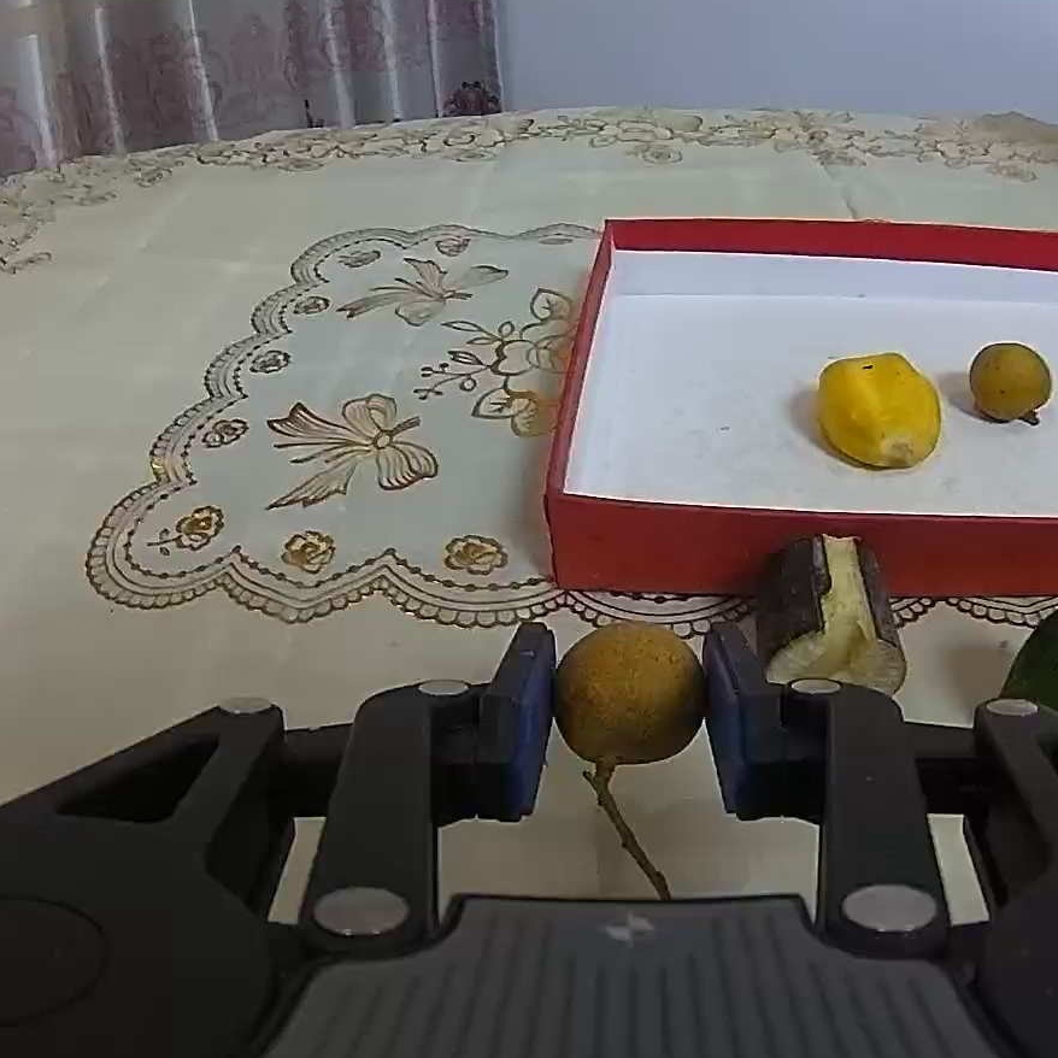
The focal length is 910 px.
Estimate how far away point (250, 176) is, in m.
0.563
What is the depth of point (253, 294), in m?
0.413
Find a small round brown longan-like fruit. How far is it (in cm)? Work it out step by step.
Position in the image: (624, 680)
Edges: (629, 623), (629, 763)
Span in pixels = 763 - 623 = 140 px
True span ~ 2.1 cm
Depth = focal length * true span / span in pixels = 910 * 2.1 / 140 = 13.7 cm
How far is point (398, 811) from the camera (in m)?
0.074
